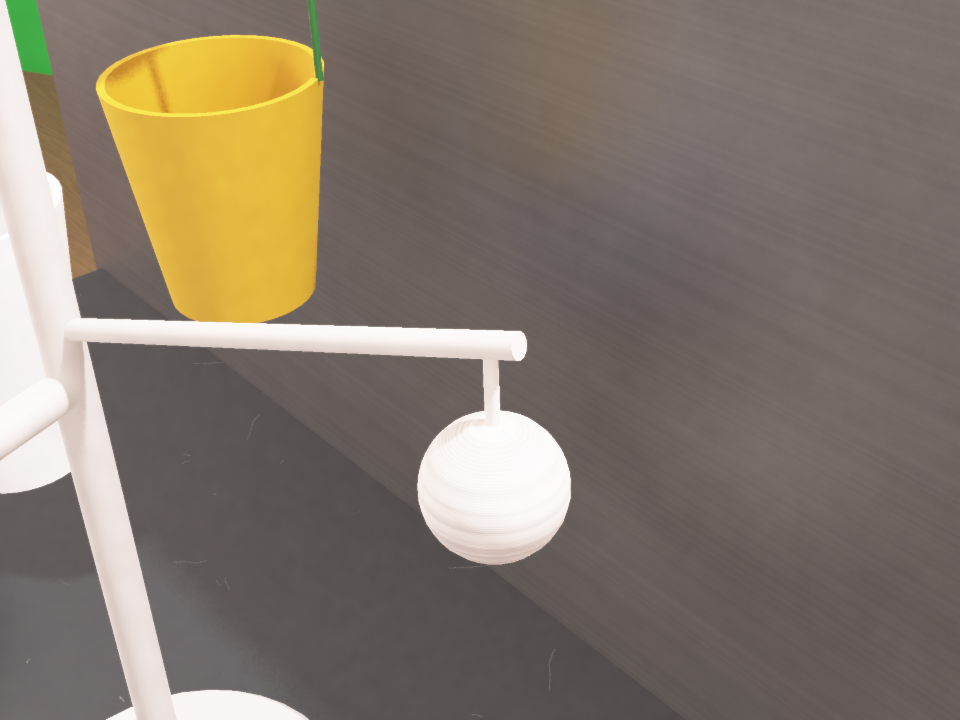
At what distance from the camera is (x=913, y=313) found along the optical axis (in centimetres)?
39.2

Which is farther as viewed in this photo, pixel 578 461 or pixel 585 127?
pixel 578 461

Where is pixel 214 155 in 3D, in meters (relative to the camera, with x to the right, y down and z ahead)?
(-0.097, -0.075, 0.464)

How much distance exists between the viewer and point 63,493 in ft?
2.380

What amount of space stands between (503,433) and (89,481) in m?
0.170

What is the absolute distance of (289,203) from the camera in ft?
1.617

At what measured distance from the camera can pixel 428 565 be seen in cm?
66.6

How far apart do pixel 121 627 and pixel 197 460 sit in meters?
0.296

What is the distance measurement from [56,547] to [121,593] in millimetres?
261

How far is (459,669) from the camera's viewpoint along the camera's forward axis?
1.983 ft

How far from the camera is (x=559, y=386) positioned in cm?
55.2

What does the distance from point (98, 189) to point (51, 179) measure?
1.494ft

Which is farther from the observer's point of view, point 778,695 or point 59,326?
point 778,695

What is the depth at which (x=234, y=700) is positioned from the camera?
575 millimetres

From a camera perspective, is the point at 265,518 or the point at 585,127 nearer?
the point at 585,127

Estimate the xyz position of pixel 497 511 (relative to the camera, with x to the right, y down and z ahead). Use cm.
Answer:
(0.4, 3.7, 31.1)

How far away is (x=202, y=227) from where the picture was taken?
48.5 cm
